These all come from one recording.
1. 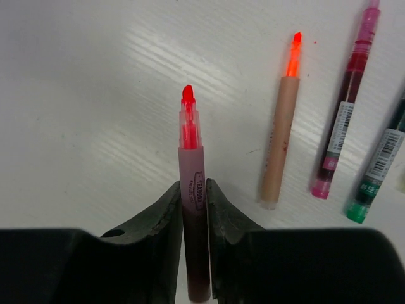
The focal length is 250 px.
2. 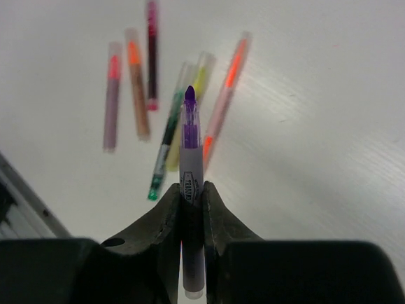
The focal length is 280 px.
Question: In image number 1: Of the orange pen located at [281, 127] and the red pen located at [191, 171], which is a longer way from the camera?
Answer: orange pen

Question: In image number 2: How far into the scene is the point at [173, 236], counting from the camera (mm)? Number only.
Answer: 78

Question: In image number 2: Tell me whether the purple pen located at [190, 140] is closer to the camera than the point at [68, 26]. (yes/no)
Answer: Yes

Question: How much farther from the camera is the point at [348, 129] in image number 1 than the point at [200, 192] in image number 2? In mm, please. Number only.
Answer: 25

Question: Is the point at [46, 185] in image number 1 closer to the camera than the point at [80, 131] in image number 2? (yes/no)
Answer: Yes

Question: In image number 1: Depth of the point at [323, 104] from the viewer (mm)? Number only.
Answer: 149

